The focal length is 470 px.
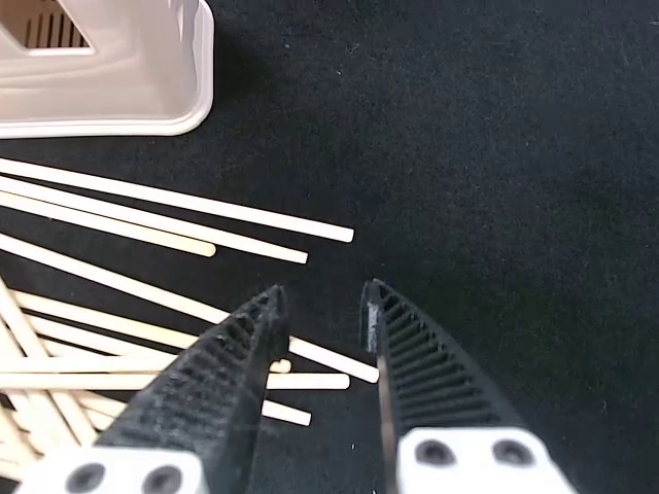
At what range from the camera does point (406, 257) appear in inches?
7.69

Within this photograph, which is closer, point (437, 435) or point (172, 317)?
point (437, 435)

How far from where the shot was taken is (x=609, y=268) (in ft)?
0.641

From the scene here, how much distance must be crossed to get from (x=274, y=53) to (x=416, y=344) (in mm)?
158

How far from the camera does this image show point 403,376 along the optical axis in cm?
10.0

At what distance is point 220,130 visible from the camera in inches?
8.11

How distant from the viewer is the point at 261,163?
203 millimetres

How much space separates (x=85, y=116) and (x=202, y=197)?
0.057 m

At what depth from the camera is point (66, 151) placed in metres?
0.202

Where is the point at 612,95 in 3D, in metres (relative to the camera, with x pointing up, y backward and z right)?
(0.065, -0.211, 0.130)

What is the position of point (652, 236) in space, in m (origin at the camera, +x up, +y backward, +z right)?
(0.002, -0.198, 0.139)

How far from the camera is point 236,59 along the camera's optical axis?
0.700 ft

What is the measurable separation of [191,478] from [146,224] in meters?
0.138

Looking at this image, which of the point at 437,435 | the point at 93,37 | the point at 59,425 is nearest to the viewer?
the point at 437,435

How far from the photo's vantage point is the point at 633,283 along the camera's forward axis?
194mm

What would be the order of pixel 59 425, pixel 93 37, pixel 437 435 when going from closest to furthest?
pixel 437 435, pixel 93 37, pixel 59 425

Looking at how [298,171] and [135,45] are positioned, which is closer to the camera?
[135,45]

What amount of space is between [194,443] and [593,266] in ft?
0.583

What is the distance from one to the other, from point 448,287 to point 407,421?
0.367 ft

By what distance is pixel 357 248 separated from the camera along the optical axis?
0.642 feet

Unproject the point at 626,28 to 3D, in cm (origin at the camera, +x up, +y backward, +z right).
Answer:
(9.9, -21.7, 14.1)

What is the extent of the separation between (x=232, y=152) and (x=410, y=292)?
97mm
